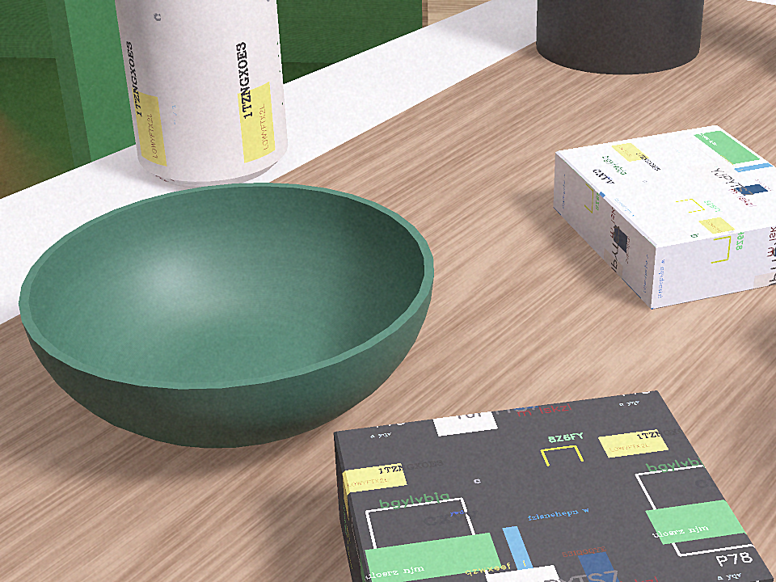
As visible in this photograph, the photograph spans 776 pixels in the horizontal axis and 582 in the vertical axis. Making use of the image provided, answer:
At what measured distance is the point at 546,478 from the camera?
320 millimetres

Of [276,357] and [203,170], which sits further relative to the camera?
[203,170]

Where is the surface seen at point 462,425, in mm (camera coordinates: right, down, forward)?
(20, 36, 340)

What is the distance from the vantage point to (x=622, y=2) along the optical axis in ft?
2.067

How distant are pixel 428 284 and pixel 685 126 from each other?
25.3 centimetres

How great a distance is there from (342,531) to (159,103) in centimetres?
24.3

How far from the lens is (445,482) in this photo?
1.050 feet

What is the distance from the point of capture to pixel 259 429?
1.161ft

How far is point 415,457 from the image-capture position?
329 mm

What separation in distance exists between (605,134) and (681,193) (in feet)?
0.396

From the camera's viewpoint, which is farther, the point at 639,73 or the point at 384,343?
the point at 639,73

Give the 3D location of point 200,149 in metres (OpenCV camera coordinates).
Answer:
(-0.079, -0.060, 0.534)

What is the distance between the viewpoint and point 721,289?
454 millimetres

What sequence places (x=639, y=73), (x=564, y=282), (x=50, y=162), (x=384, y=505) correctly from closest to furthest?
(x=384, y=505) → (x=564, y=282) → (x=639, y=73) → (x=50, y=162)

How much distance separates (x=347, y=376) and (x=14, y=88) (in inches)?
123.43

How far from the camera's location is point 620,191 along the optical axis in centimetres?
47.2

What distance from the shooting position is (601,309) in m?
0.451
